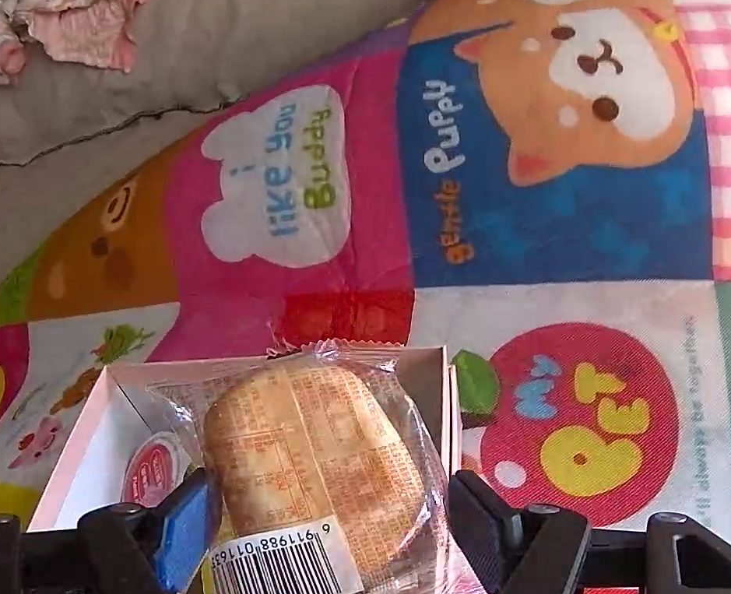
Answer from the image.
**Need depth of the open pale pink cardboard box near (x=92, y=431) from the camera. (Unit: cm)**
Roughly 29.6 cm.

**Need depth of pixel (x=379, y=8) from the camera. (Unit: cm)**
Roughly 88.3 cm.

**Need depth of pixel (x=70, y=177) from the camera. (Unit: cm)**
Roughly 102.3 cm.

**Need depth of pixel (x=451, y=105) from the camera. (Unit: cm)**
Roughly 36.3 cm.

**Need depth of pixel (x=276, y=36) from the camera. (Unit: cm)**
Roughly 95.2 cm.

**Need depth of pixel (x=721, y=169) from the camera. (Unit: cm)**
Roughly 30.6 cm.

